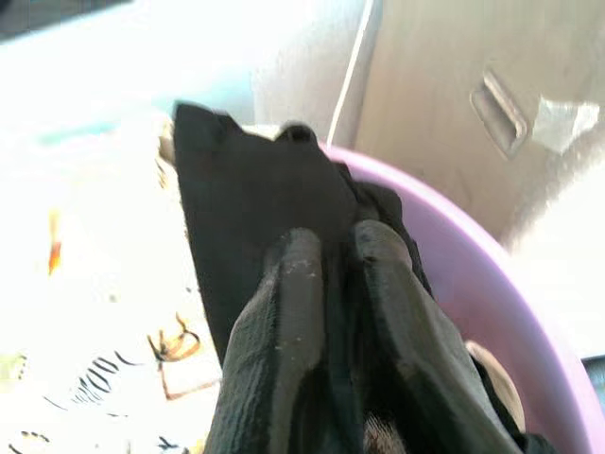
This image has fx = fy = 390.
- Which is closer to the camera if you compare pixel (65, 326) and pixel (348, 418)?
- Pixel (348, 418) is the nearer one.
- Find the real distance, not the image one, between pixel (348, 418) and pixel (229, 379).
- Just about 0.023 meters.
- What distance separates pixel (579, 175) from the camera?
- Approximately 0.284 meters.
- depth from camera for pixel (229, 379)
- The depth is 0.061 meters.
- Range to pixel (549, 237)?
- The depth is 0.332 meters.
- does the camera sit more than 0.1 meters from pixel (110, 136)
Return a boolean.
- True
- Straight-line distance, pixel (579, 175) to pixel (175, 416)?
- Somewhere around 0.309 meters.
